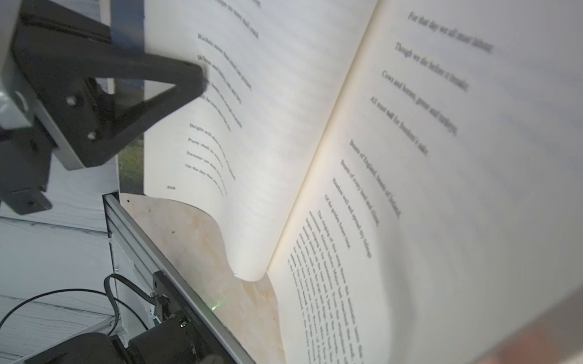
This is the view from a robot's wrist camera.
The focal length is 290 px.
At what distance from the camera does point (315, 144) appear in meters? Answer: 0.178 m
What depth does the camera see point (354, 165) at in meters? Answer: 0.161 m
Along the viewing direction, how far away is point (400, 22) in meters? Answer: 0.127 m
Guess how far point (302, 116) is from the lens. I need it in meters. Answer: 0.165 m
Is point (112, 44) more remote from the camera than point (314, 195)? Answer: no
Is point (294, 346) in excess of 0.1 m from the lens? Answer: yes
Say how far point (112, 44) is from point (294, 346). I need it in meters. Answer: 0.226 m
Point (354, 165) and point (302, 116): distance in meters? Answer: 0.039 m
